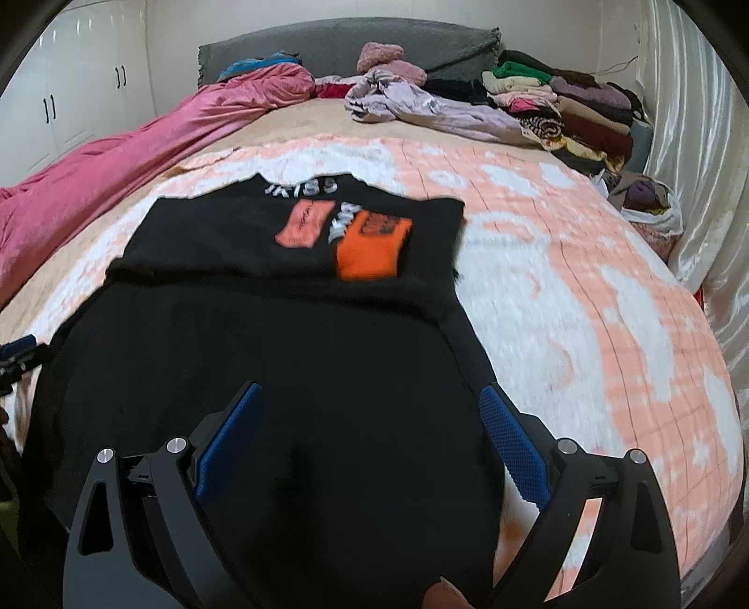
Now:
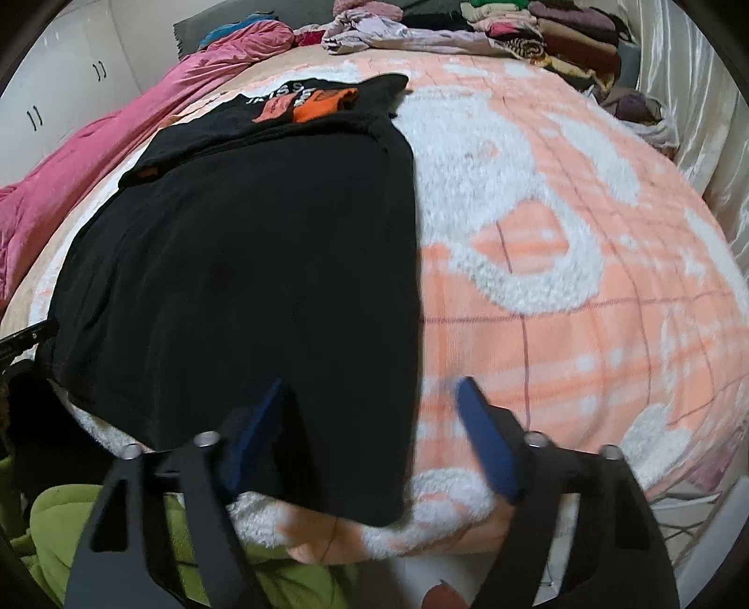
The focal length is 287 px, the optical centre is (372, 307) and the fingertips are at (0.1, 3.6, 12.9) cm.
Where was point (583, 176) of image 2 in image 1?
[636, 385]
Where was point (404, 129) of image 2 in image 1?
[475, 319]
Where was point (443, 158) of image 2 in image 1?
[528, 399]
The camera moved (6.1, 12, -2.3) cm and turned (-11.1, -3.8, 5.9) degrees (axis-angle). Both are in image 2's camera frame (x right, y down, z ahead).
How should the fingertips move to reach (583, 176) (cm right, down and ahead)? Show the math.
Same point in image 1: (636, 385)
Lens distortion: too large to triangulate
Depth by eye ≈ 16.7 cm
Right of the camera ≈ 17.2 cm
Down from the camera ≈ -10.6 cm
Offset = (right, down, depth) - fingertips = (17.2, -10.6, 16.7) - (0.1, 3.6, 12.9) = (17.1, -14.2, 3.8) cm
Between the fingers? no
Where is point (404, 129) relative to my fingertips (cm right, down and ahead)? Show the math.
Same point in image 1: (475, 319)
Lens distortion: too large to triangulate
Depth by eye ≈ 22.0 cm
Right of the camera ≈ 2.9 cm
Down from the camera ≈ -15.9 cm
Offset = (right, down, depth) - fingertips = (2.9, -15.9, 22.0) - (0.1, 3.6, 12.9) = (2.8, -19.5, 9.1) cm
Between the fingers? no
